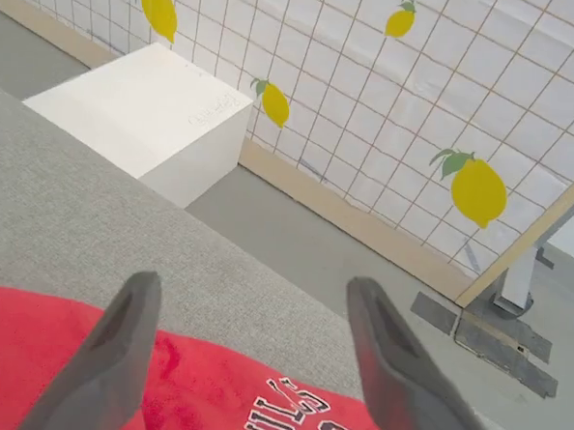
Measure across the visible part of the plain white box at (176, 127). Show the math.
Physical span ≈ 29.1 cm
Edge pixels: (91, 70), (235, 167)
Apparent span = √((235 − 91)² + (167 − 70)²) = 174 px
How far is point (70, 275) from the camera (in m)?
0.268
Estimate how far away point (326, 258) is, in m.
0.817
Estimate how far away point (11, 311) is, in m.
0.219
